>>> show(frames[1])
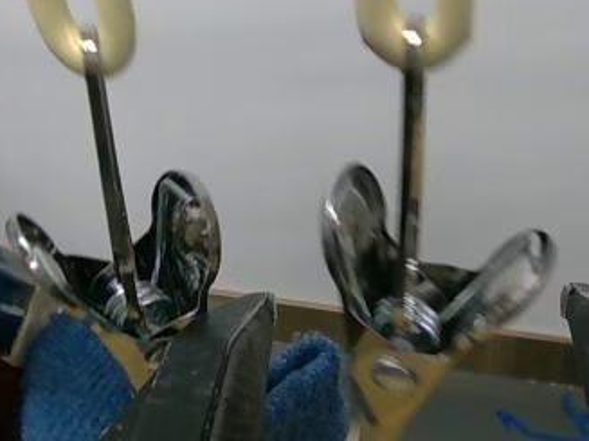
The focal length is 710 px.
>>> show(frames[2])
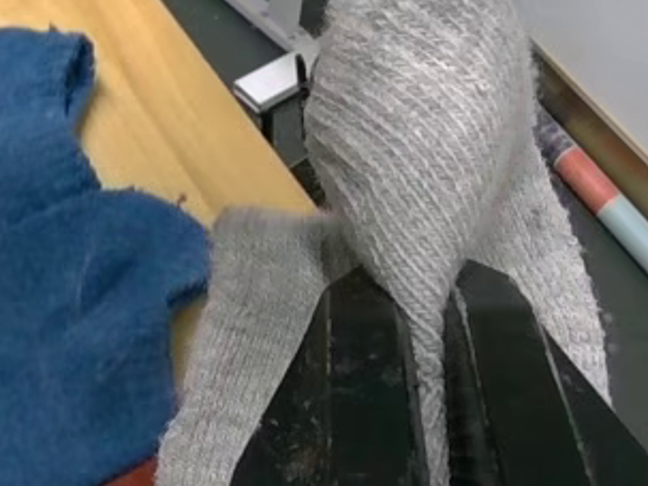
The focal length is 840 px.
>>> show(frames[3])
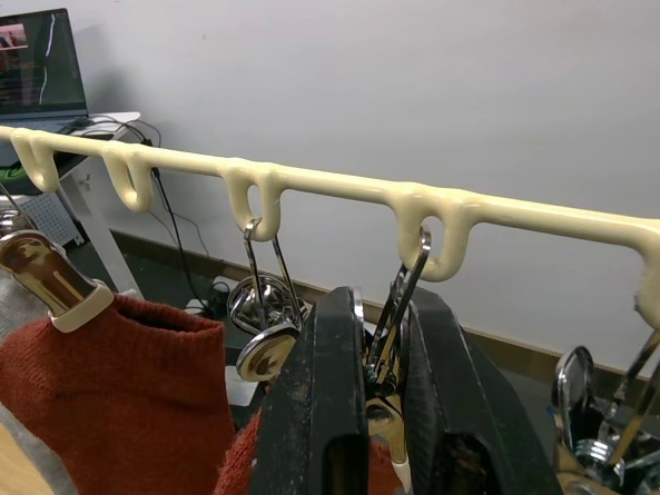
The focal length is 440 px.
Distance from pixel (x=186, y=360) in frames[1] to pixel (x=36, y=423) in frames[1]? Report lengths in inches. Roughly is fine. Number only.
2
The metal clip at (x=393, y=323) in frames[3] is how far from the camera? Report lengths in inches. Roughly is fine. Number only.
3
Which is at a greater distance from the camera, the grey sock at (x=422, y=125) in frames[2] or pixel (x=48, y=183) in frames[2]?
pixel (x=48, y=183) in frames[2]
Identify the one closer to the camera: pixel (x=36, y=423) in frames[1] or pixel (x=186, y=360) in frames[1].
pixel (x=186, y=360) in frames[1]
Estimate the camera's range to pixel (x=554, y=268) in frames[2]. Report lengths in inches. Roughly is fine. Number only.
4
